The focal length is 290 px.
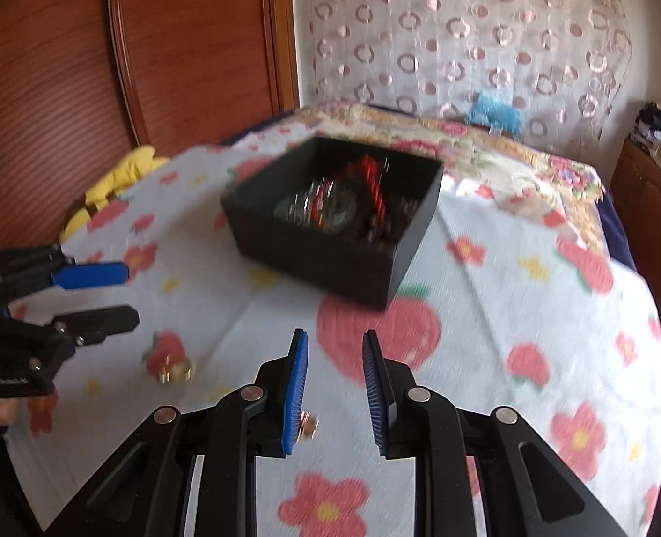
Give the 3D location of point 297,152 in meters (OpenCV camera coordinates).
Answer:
(-0.030, -0.104, 0.242)

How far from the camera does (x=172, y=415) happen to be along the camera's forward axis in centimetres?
6.5

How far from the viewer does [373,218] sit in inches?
8.73

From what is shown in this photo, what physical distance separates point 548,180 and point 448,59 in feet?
3.771

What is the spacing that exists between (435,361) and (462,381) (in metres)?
0.021

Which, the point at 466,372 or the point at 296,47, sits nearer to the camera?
the point at 466,372

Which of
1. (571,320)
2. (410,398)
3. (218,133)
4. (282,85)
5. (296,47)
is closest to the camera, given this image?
(410,398)

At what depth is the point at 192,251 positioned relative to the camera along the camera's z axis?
0.775 feet

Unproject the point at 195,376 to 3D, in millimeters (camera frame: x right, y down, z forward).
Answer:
(-84, 67, 157)

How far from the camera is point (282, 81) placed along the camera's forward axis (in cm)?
118.7

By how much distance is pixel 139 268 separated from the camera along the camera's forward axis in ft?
0.743

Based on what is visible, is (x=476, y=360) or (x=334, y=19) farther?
(x=334, y=19)

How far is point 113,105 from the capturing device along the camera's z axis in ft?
1.916

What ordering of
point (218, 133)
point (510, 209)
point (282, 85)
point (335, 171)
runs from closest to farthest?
point (335, 171) → point (510, 209) → point (218, 133) → point (282, 85)

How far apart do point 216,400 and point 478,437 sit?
0.139m

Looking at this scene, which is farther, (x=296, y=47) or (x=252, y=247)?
(x=296, y=47)

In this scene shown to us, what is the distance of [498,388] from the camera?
5.45 inches

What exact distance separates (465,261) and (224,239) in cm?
20.4

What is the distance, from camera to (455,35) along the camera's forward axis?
1.243m

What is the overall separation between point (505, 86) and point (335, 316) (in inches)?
78.86

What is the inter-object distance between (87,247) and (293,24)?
89.39 inches

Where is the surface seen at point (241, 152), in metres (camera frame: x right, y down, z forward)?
(-0.129, -0.167, 0.379)

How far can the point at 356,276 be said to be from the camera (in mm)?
166
